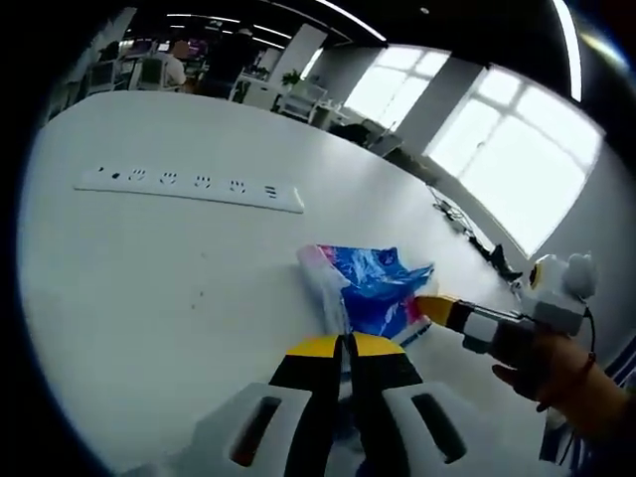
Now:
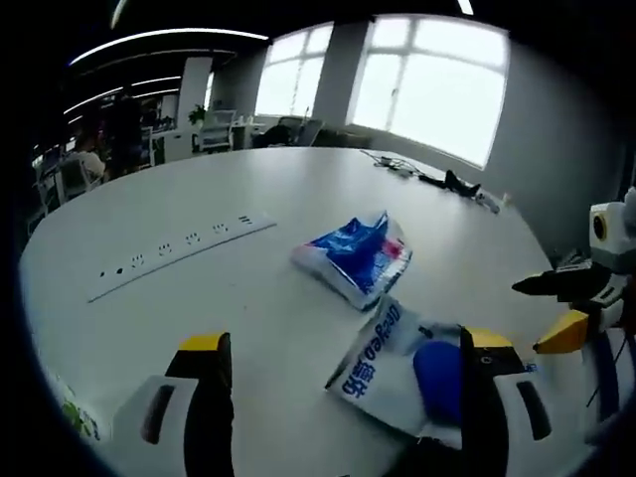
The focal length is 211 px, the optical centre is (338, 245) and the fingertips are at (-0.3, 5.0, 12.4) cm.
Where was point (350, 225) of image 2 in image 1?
[385, 253]
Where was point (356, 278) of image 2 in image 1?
[354, 326]
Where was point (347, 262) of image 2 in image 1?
[357, 304]
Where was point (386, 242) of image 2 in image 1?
[411, 297]
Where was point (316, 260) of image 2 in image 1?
[326, 282]
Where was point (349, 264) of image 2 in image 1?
[358, 307]
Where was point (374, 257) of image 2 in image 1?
[388, 309]
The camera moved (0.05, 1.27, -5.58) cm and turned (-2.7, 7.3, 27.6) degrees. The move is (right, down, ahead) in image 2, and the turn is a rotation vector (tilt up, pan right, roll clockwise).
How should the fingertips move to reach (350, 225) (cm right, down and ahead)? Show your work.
Same point in image 1: (385, 253)
Lens distortion: small
With the camera's turn undone = (385, 253) rotated by (2.7, -7.3, -27.6) degrees = (355, 227)
Shift in x = 355 − 350 = 5 px, too small to triangulate
Depth ≈ 29.8 cm
Right of the camera = (x − centre x) × depth ÷ focal length = (350 − 338) × 29.8 ÷ 211 = 1.7 cm
Down from the camera = (y − centre y) × depth ÷ focal length = (225 − 245) × 29.8 ÷ 211 = -2.8 cm
From the fingertips = (right, down, depth) − fingertips = (1.7, -2.8, 29.8) − (-0.3, 5.0, 12.4) = (2.0, -7.8, 17.4) cm
Would closing now pinch that exact spot? no
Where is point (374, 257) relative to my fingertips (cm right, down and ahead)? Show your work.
Same point in image 1: (388, 309)
Lens distortion: small
With the camera's turn undone = (388, 309) rotated by (2.7, -7.3, -27.6) degrees = (381, 274)
Shift in y = 274 − 257 = 17 px
Pixels from centre = 274 − 245 = 29 px
Depth = (focal length × move down − pixels from centre × move ahead) ÷ shift = (211 × 1.27 − 29 × (-5.58)) ÷ 17 = (267.97 − (-161.82)) ÷ 17 = 429.79 ÷ 17 = 25.3 cm
Right of the camera = (x − centre x) × depth ÷ focal length = (374 − 338) × 25.3 ÷ 211 = 4.3 cm
Down from the camera = (y − centre y) × depth ÷ focal length = (257 − 245) × 25.3 ÷ 211 = 1.4 cm
From the fingertips = (right, down, depth) − fingertips = (4.3, 1.4, 25.3) − (-0.3, 5.0, 12.4) = (4.6, -3.6, 12.9) cm
Would closing now pinch that exact spot? no
